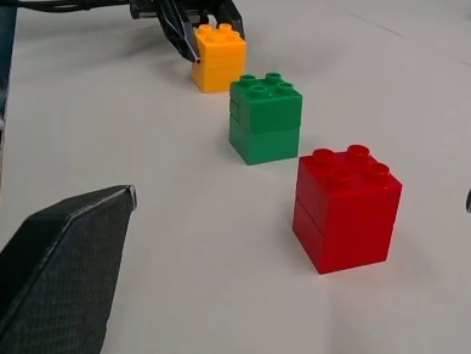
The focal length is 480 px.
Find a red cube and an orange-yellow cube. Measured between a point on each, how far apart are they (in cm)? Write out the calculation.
Red cube: at (347, 192), depth ≈ 17.7 cm
Orange-yellow cube: at (221, 45), depth ≈ 33.8 cm
Offset in the image plane ≈ 11.4 cm
Depth offset = 33.8 - 17.7 = 16.1 cm
Straight-line distance = sqrt(offset in the image plane^2 + depth offset^2) = sqrt(11.4^2 + 16.1^2) = 19.7 cm
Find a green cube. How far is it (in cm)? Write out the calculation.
Location: (267, 104)
Edges: (231, 106), (301, 100)
Apparent size = sqrt((301 - 231)^2 + (106 - 100)^2) = 70 px
Physical size ≈ 3.9 cm
Distance = focal length * physical size / apparent size = 480 * 3.9 / 70 = 26.7 cm
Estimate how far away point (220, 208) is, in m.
0.226
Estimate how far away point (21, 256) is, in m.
0.065
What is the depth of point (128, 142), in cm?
27.8
